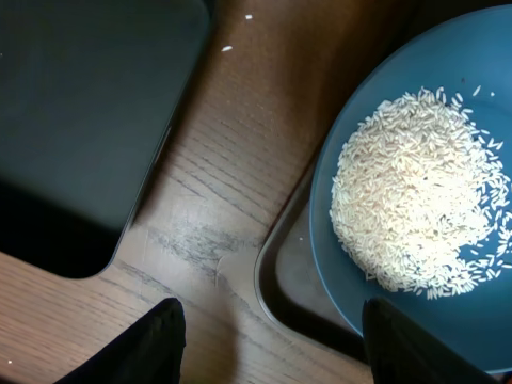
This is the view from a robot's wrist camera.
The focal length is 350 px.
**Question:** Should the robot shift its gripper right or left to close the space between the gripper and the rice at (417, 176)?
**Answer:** right

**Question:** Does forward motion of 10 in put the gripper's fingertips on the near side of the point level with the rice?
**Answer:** no

